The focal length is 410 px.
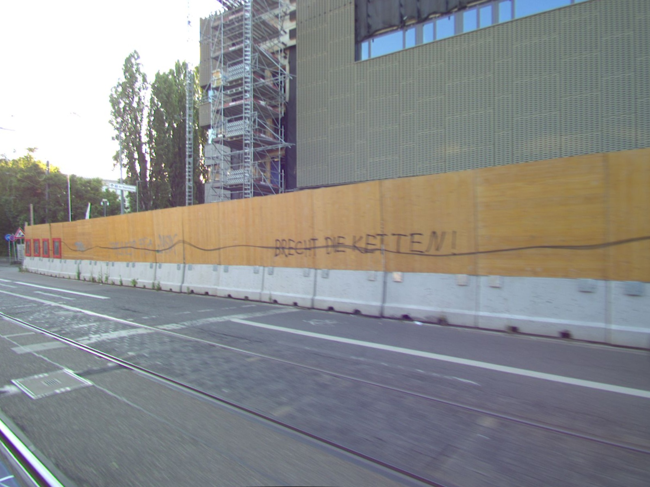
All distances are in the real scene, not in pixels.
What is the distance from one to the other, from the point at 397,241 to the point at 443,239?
1.02 m

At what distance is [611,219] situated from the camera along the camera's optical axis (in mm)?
6817

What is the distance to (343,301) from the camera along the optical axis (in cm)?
976

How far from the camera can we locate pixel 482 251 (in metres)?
8.03

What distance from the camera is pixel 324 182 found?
26294 mm

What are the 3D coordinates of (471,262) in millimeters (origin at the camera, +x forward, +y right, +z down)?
(8176, 2845, 361)

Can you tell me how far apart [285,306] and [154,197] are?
134 feet

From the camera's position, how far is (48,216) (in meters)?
37.5

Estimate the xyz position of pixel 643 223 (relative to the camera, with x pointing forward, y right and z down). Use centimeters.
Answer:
(660, 485, -29)

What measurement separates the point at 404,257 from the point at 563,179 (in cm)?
320

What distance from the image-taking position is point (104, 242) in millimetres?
18020

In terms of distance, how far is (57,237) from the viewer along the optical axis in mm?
21815

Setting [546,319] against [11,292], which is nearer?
[546,319]

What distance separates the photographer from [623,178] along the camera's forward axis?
264 inches

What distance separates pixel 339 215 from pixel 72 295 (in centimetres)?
992

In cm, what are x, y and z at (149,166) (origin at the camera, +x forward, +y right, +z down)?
(4435, -1986, -852)

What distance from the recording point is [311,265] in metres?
10.5

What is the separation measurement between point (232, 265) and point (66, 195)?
3492 cm

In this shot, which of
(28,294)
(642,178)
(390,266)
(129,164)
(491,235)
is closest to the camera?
(642,178)

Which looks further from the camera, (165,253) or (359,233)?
(165,253)

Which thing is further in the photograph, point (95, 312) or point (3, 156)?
point (3, 156)

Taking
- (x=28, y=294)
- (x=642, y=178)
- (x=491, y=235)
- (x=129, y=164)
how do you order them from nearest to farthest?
(x=642, y=178) → (x=491, y=235) → (x=28, y=294) → (x=129, y=164)

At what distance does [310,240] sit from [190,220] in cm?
544
